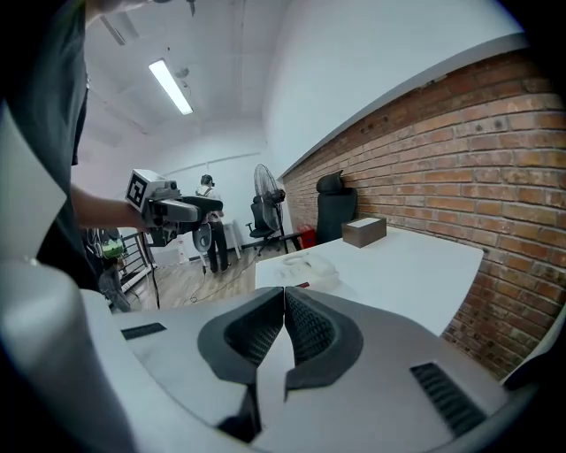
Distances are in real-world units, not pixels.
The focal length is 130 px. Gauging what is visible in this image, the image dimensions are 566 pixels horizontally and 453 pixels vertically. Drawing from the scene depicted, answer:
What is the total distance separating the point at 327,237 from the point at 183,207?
45.59 inches

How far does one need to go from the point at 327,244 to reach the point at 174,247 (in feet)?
12.775

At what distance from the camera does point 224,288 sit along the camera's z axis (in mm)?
1723

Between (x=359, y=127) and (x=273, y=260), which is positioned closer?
(x=273, y=260)

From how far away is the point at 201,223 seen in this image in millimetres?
306

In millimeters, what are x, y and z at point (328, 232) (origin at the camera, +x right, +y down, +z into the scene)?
(411, 90, 1179)

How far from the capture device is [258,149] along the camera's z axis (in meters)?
2.966

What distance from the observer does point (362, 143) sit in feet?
2.512

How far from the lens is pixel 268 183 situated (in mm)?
1485

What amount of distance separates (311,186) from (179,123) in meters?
3.709

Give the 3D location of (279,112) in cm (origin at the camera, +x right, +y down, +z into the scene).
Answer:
(-5.3, -166.8, 170.3)

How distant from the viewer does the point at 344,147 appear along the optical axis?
0.946 metres

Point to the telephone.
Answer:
(309, 264)

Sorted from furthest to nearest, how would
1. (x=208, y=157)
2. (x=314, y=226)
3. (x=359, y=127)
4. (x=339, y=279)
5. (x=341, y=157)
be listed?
1. (x=208, y=157)
2. (x=314, y=226)
3. (x=341, y=157)
4. (x=359, y=127)
5. (x=339, y=279)

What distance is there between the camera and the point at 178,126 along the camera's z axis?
7.952ft

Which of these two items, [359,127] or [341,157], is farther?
[341,157]

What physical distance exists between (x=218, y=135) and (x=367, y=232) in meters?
3.600

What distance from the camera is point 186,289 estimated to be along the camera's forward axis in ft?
5.823
